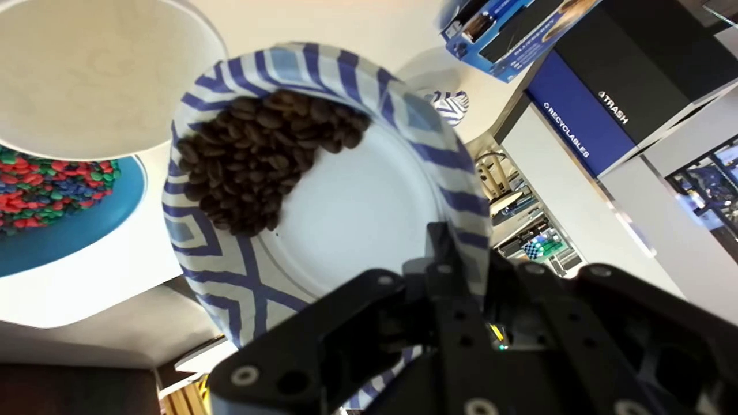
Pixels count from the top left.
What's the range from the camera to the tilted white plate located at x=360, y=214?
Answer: I'd estimate 19.8 centimetres.
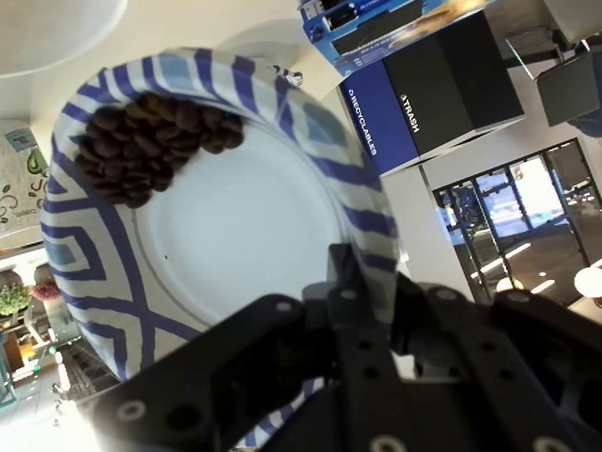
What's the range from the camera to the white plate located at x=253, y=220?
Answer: I'd estimate 20.0 centimetres.
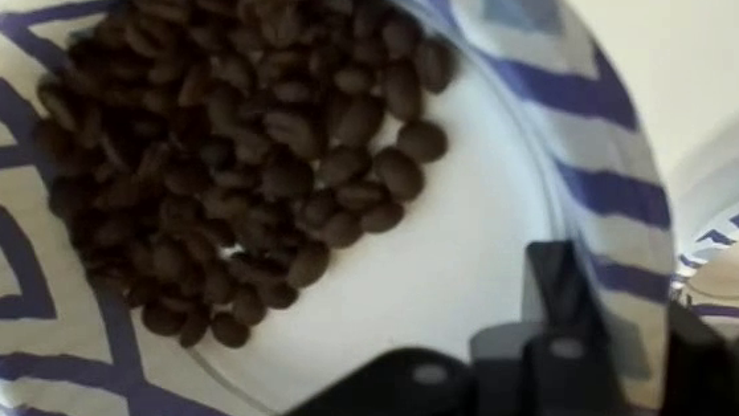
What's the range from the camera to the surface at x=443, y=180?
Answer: I'd estimate 17.8 centimetres.
